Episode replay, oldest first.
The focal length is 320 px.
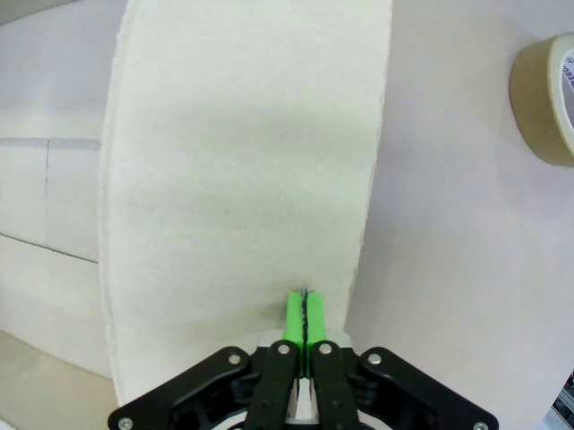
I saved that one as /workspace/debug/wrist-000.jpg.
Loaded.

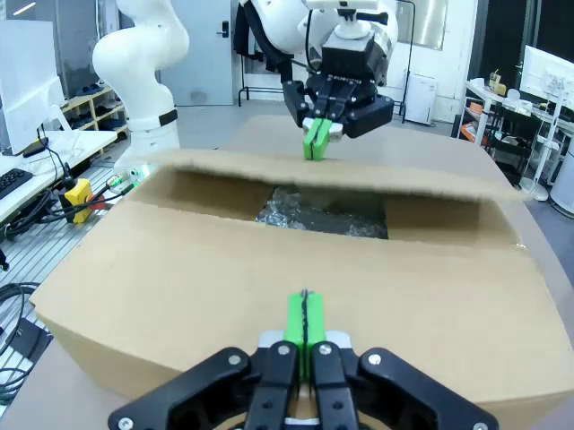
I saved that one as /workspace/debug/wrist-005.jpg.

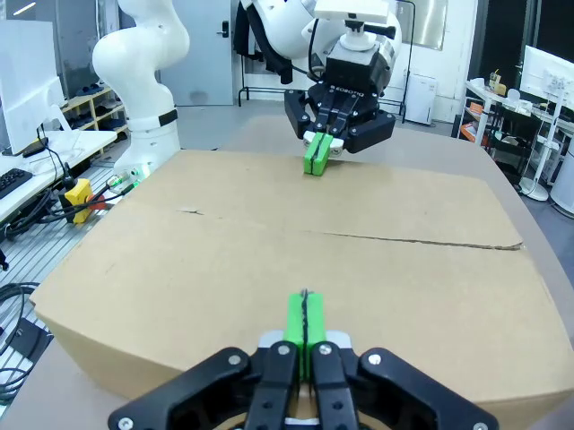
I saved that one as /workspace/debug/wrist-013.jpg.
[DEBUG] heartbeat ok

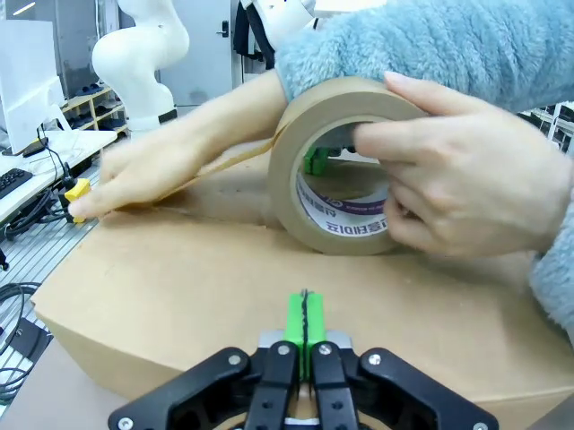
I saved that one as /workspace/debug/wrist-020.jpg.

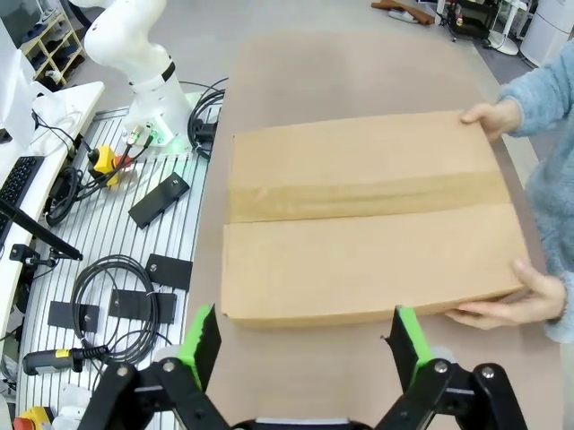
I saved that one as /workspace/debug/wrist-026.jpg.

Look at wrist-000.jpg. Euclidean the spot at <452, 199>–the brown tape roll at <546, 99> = 10.6 cm
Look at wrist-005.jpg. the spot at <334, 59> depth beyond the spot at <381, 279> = 13.0 cm
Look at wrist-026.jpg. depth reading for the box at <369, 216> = 37.3 cm
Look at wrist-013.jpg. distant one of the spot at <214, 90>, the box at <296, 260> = the spot at <214, 90>
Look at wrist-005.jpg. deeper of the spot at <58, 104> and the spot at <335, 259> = the spot at <58, 104>
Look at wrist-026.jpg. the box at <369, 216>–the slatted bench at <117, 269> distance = 54.8 cm
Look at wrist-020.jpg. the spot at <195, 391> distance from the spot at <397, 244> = 16.6 cm
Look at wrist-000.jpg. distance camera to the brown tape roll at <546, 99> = 15.6 cm
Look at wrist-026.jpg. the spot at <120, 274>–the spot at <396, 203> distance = 57.3 cm
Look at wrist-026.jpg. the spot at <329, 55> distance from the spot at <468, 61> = 213.9 cm
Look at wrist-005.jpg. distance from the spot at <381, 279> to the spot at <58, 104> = 125.0 cm
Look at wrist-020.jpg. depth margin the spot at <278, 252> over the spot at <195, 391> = 12.4 cm
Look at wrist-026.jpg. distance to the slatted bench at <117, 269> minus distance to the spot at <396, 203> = 25.5 cm
